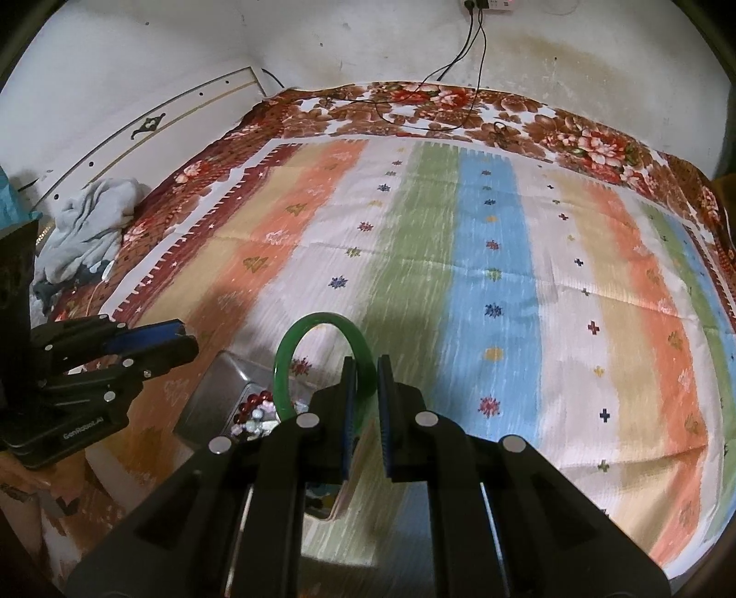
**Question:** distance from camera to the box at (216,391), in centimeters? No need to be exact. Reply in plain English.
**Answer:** That's 22 cm.

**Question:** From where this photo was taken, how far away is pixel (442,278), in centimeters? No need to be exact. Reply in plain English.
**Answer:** Estimated at 34 cm.

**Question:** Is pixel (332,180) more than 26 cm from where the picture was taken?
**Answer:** Yep

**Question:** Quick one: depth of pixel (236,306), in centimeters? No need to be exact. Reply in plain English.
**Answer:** It's about 34 cm away.

